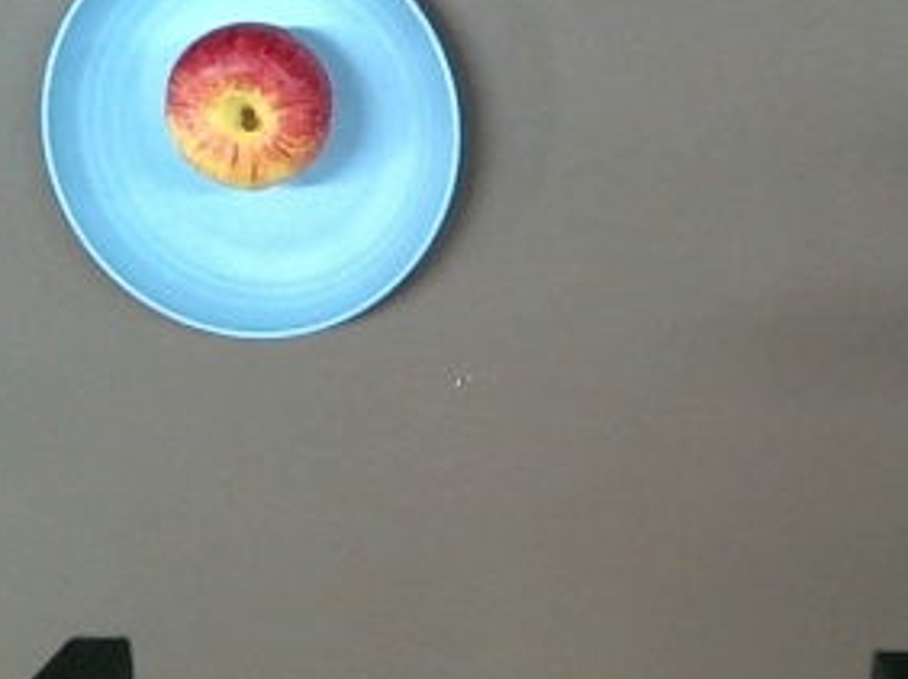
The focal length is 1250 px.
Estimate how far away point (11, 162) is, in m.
0.616
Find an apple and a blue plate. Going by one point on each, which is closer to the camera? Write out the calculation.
Apple: at (246, 91), depth ≈ 53.4 cm
Blue plate: at (291, 259), depth ≈ 60.8 cm
Depths: 53.4 < 60.8
Answer: apple
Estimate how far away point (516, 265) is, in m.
0.612
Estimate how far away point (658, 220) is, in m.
0.604
